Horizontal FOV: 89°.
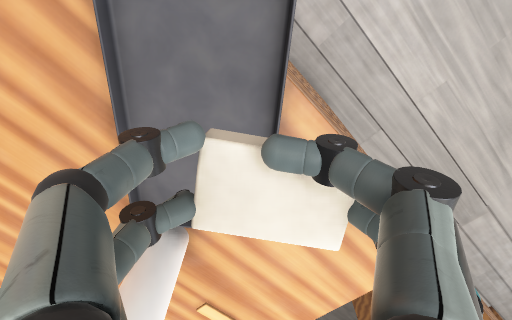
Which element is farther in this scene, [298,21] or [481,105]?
[481,105]

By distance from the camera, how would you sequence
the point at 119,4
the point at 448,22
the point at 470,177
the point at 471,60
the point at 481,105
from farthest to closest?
the point at 470,177 > the point at 481,105 > the point at 471,60 > the point at 448,22 > the point at 119,4

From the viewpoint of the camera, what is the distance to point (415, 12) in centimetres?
90.6

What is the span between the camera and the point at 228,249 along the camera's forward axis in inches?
16.22

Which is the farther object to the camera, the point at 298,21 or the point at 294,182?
the point at 298,21

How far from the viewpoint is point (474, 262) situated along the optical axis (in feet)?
4.894

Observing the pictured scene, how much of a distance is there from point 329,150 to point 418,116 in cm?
119.2

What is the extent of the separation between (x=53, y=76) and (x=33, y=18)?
0.184 feet

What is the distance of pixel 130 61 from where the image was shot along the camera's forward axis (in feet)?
0.909

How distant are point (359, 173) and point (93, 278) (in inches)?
3.06

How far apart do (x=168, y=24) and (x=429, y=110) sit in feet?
3.732

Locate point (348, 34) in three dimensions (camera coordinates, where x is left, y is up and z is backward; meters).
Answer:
(-0.331, 0.449, -0.941)

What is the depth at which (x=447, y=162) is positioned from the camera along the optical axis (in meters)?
1.186

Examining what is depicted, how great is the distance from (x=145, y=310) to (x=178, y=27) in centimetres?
28.9

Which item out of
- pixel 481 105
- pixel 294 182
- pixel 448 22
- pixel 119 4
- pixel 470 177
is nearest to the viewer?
pixel 294 182

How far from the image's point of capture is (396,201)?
0.235ft

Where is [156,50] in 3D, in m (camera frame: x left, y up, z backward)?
(0.103, 0.113, -0.272)

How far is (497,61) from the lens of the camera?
97.9 centimetres

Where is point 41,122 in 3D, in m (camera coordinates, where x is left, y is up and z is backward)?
(0.256, 0.045, -0.314)

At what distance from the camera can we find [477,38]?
943mm

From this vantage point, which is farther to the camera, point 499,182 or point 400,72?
point 499,182

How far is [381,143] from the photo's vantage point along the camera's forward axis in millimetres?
1144

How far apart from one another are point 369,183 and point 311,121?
234 millimetres
